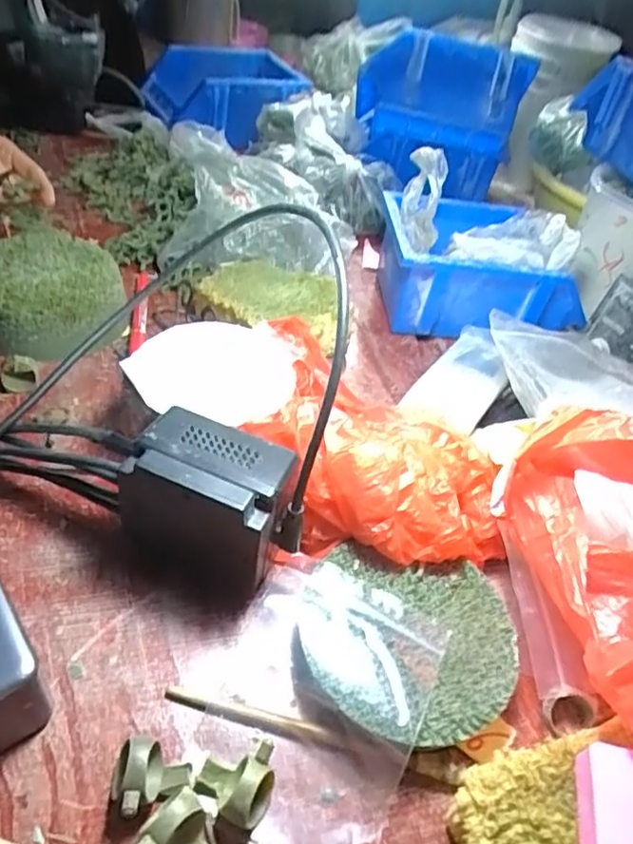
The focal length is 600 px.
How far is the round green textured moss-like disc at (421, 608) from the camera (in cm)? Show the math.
Edge pixels: (300, 642), (517, 642)
Actual size: about 10.6 cm
Size in the image = 517 - 300 = 217 px
Depth = focal length * actual size / size in the image = 600 * 10.6 / 217 = 29.3 cm
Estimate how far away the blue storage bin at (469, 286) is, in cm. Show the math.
Edge pixels: (378, 276), (573, 276)
Actual size: about 17.2 cm
Size in the image = 573 - 378 = 195 px
Depth = focal length * actual size / size in the image = 600 * 17.2 / 195 = 52.9 cm
